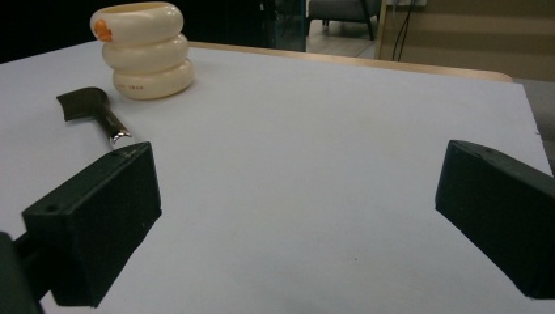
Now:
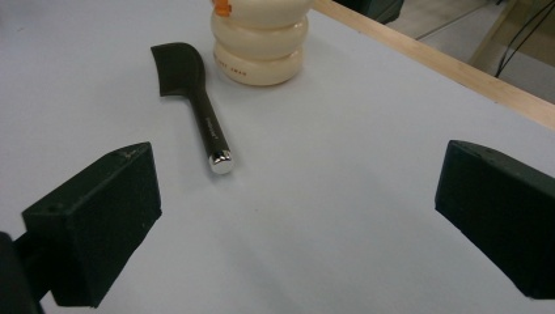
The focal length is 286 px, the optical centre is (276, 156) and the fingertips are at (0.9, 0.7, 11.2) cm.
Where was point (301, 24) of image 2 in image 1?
[180, 41]
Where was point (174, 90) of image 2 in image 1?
[78, 114]
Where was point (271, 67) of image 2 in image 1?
[165, 77]
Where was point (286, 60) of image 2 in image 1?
[176, 71]
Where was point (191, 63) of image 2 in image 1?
[94, 95]
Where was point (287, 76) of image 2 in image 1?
[183, 85]
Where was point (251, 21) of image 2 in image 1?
[133, 39]
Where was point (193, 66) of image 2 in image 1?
[96, 97]
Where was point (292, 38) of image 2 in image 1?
[175, 50]
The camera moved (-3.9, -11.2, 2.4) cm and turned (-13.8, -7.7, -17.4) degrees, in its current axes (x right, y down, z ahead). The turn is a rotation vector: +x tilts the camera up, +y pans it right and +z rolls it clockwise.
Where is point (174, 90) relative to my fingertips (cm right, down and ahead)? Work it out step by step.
In image 1: (78, 114)
Lens distortion: small
Corrected for the turn = (78, 114) rotated by (13.8, 7.7, 17.4) degrees = (147, -7)
Shift in y = -7 - 90 = -97 px
Pixels from centre = -7 - 156 = -163 px
Depth = (focal length · move down - pixels from centre · move ahead) / shift = (286 · (-11.2) - (-163) · 2.4) / (-97) = (-3203.2 - (-391.2)) / (-97) = -2812 / (-97) = 29.0 cm
Right of the camera = (x - centre x) · depth / focal length = (174 - 276) · 29.0 / 286 = -10.3 cm
Down from the camera = (y - centre y) · depth / focal length = (90 - 156) · 29.0 / 286 = -6.7 cm
Offset = (right, down, depth) - fingertips = (-10.3, -6.7, 29.0) - (0.9, 0.7, 11.2) = (-11.2, -7.4, 17.8) cm
Between the fingers? no
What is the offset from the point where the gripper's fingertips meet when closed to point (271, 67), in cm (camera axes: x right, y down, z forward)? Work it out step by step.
In image 1: (165, 77)
Lens distortion: small
Corrected for the turn = (165, 77) rotated by (13.8, 7.7, 17.4) degrees = (238, -26)
Shift in y = -26 - 67 = -93 px
Pixels from centre = -26 - 156 = -182 px
Depth = (focal length · move down - pixels from centre · move ahead) / shift = (286 · (-11.2) - (-182) · 2.4) / (-93) = (-3203.2 - (-436.8)) / (-93) = -2766.4 / (-93) = 29.7 cm
Right of the camera = (x - centre x) · depth / focal length = (271 - 276) · 29.7 / 286 = -0.5 cm
Down from the camera = (y - centre y) · depth / focal length = (67 - 156) · 29.7 / 286 = -9.2 cm
Offset = (right, down, depth) - fingertips = (-0.5, -9.2, 29.7) - (0.9, 0.7, 11.2) = (-1.4, -9.9, 18.5) cm
Between the fingers? no
